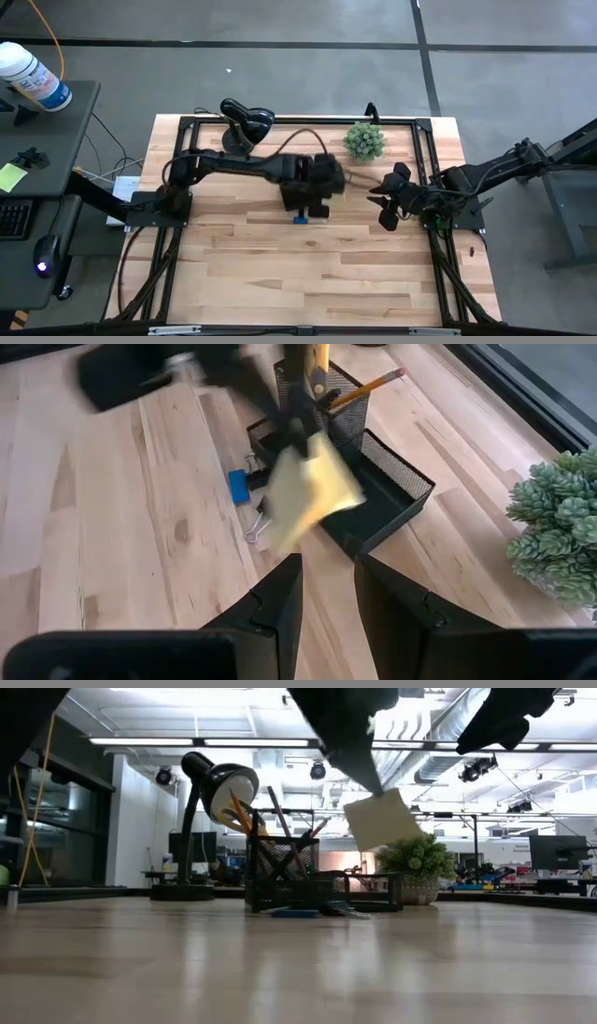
TCP approach offset of the black organizer located at x=374, y=484: 0.256 m
lateral correction for the black organizer located at x=374, y=484: Right
